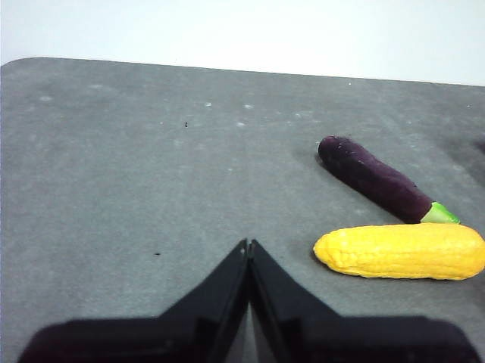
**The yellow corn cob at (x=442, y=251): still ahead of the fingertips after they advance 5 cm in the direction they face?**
Yes

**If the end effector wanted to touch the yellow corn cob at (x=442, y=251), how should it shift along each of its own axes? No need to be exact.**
14 cm to the right / 7 cm down / 11 cm forward

